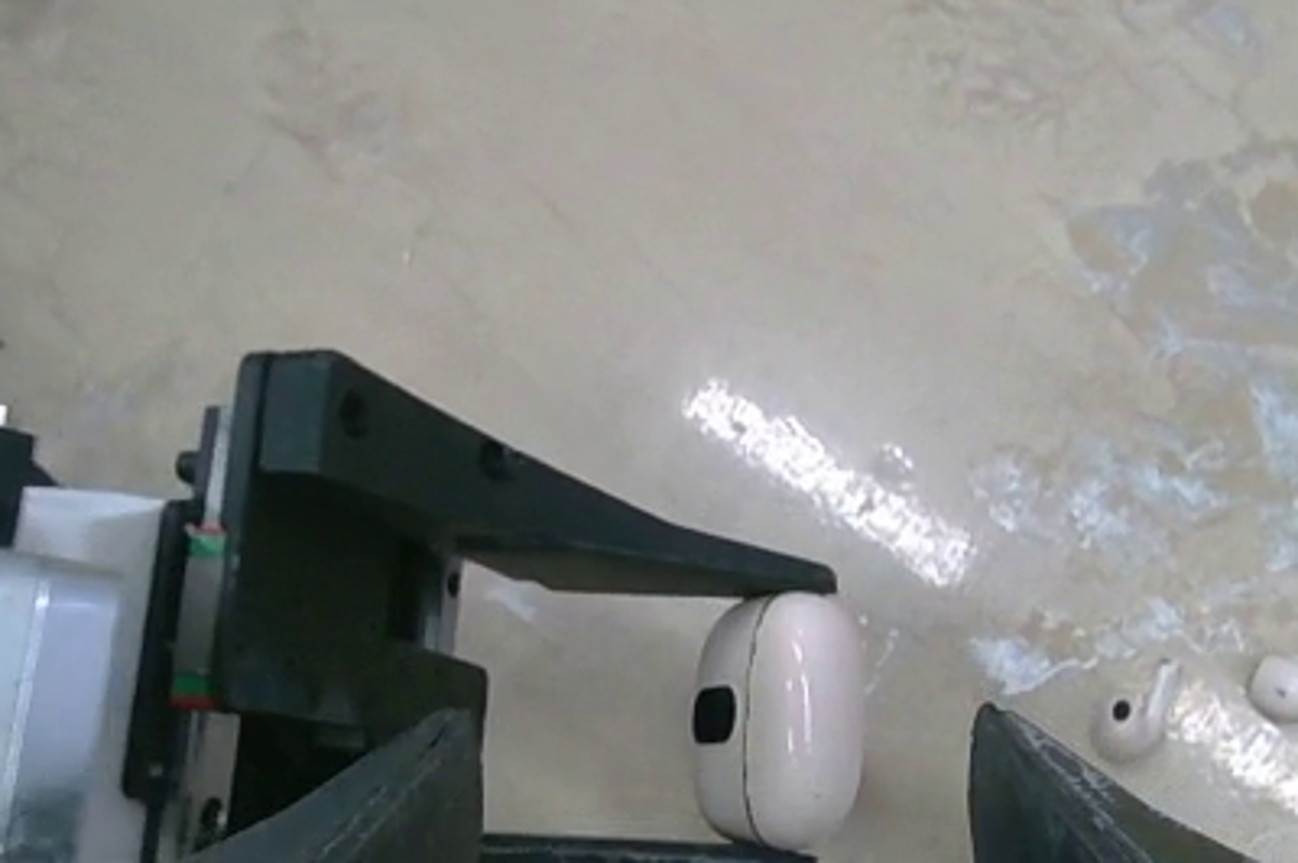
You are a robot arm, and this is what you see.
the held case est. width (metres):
0.04
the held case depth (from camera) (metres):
0.26
